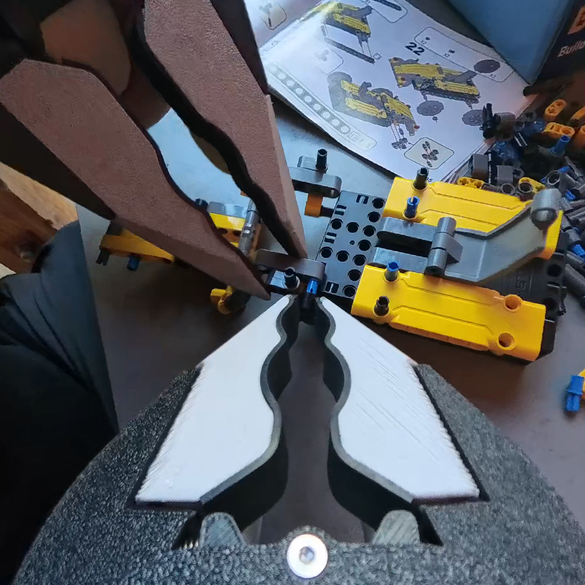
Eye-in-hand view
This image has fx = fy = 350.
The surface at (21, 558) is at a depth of 17 cm.
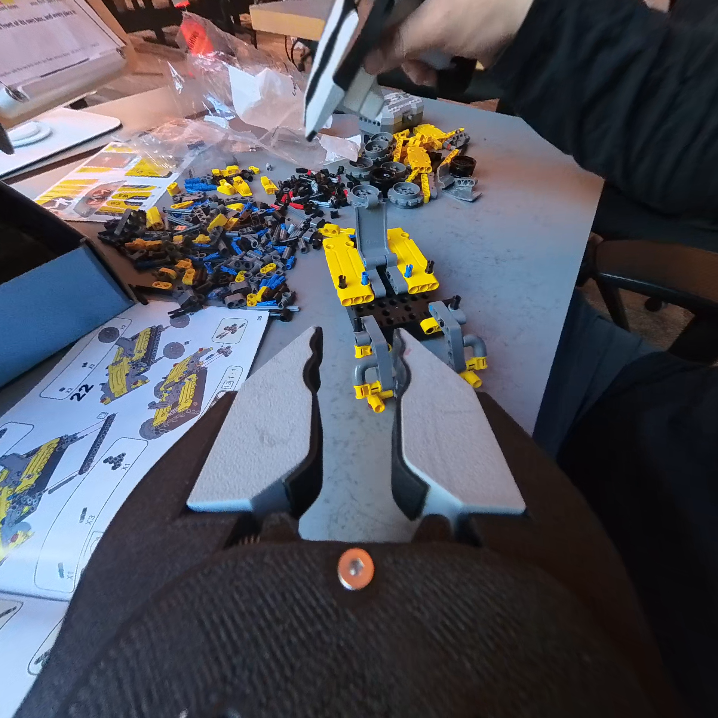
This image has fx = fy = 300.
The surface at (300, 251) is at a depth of 28 cm.
